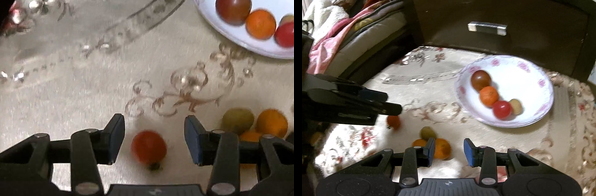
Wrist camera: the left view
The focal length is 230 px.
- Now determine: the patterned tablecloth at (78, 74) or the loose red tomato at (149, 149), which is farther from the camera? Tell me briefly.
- The patterned tablecloth, by depth.
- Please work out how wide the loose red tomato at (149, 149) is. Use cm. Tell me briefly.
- Probably around 2.9 centimeters.
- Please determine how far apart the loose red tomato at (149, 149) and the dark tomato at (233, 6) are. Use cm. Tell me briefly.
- Looks like 16.9 centimeters.
